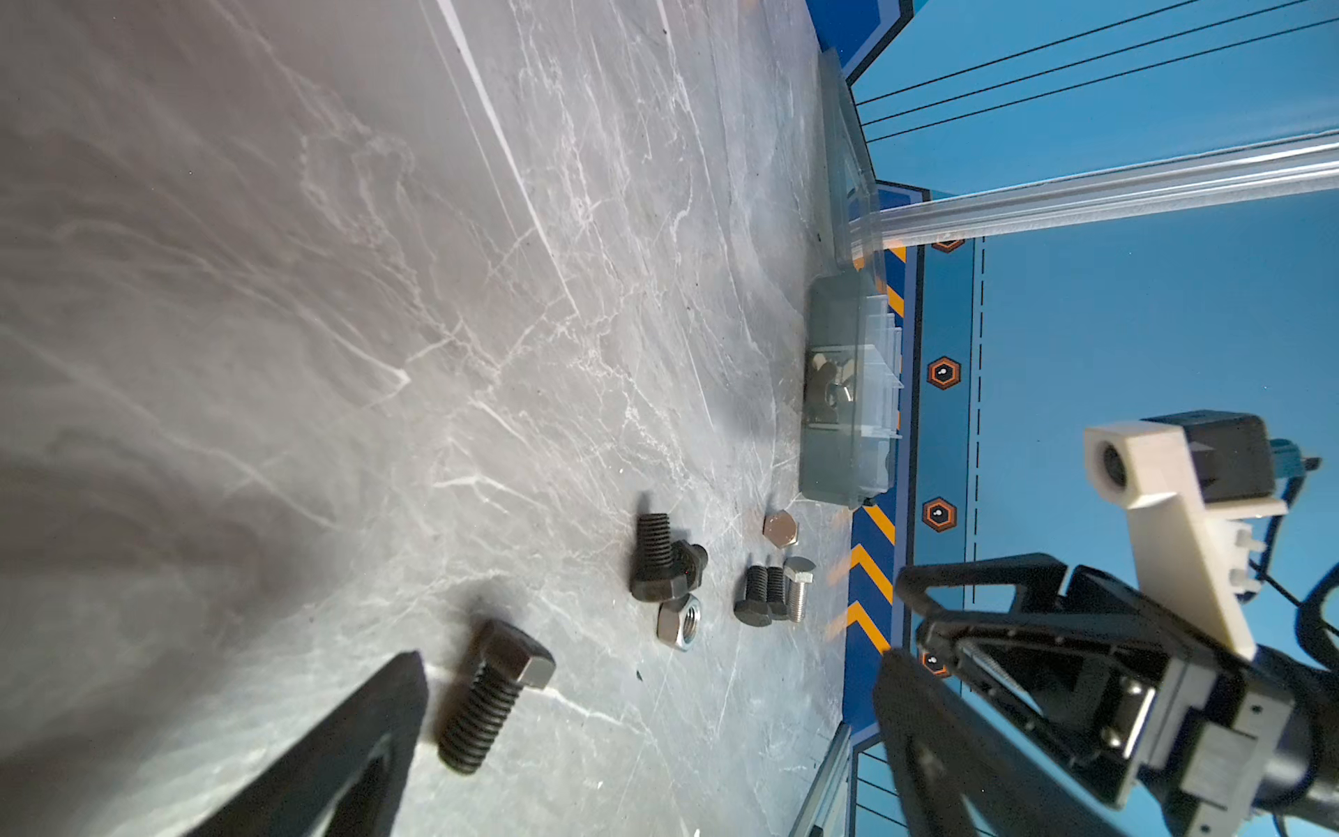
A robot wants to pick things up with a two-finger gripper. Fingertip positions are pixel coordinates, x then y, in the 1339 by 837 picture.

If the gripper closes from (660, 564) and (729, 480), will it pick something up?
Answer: No

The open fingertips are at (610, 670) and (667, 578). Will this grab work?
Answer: No

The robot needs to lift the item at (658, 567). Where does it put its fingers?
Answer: [[641, 626], [667, 490]]

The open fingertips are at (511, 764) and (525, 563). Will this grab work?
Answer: No

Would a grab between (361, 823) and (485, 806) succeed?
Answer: No

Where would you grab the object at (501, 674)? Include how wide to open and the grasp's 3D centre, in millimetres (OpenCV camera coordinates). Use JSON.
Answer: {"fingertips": [[422, 682], [524, 696]], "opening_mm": 41, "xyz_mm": [-51, 77, 137]}

